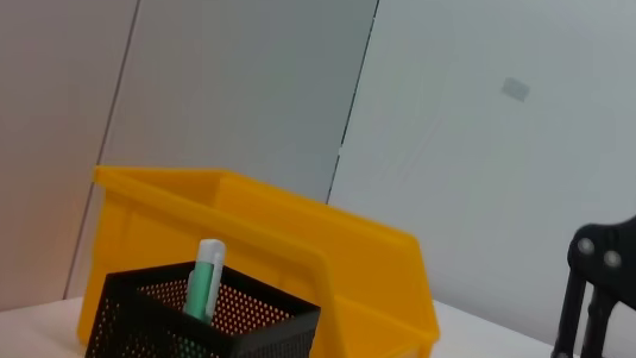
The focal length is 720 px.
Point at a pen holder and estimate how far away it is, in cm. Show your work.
Position in the image: (259, 334)
Edge pixels: (94, 322), (316, 322)
Span in the image = 316 - 94 = 222 px
Physical span ≈ 9.7 cm
Distance from the camera = focal length · physical span / span in the image = 720 · 9.7 / 222 = 31.5 cm
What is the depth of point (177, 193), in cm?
54.4
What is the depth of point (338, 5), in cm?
85.4
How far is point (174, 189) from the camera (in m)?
0.539
